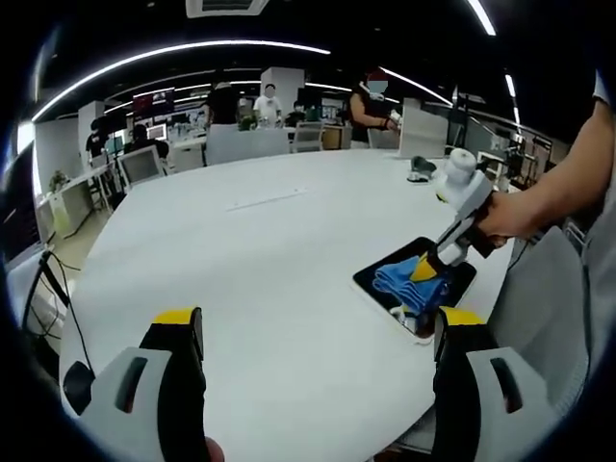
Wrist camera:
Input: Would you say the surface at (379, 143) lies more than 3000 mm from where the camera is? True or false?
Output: False.
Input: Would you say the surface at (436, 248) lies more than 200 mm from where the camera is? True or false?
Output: True.
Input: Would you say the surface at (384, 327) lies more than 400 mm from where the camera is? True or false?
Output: False.
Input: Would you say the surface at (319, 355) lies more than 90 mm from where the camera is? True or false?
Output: True.
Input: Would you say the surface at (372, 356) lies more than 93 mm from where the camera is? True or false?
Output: True.
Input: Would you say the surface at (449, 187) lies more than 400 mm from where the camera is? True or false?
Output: False.
